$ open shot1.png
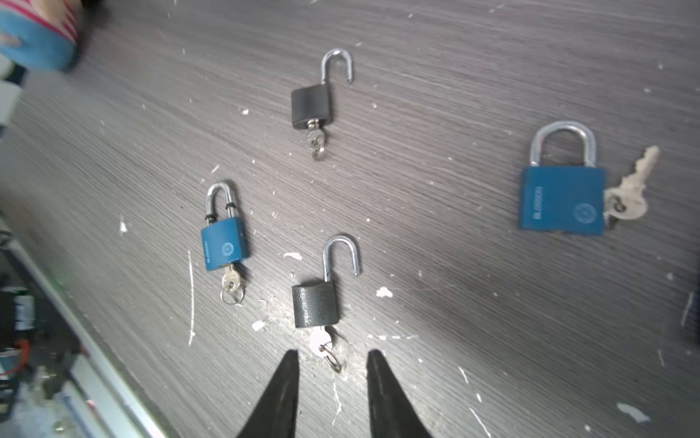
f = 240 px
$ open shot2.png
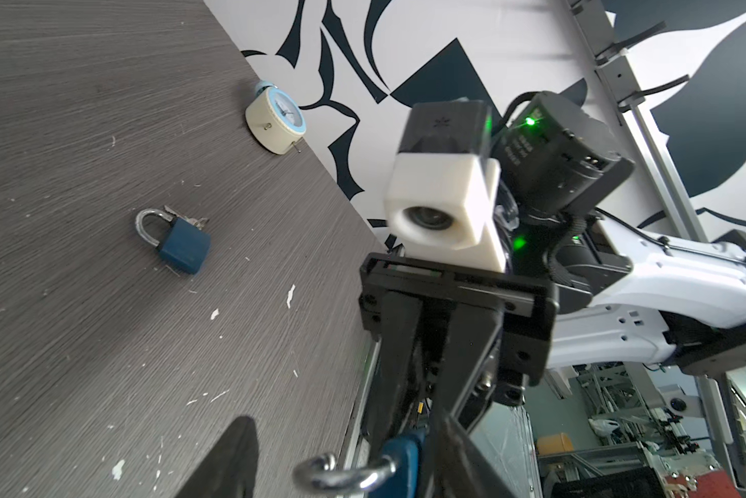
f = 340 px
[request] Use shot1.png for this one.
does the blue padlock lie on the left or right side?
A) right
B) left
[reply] A) right
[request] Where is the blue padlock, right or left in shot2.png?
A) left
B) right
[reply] A) left
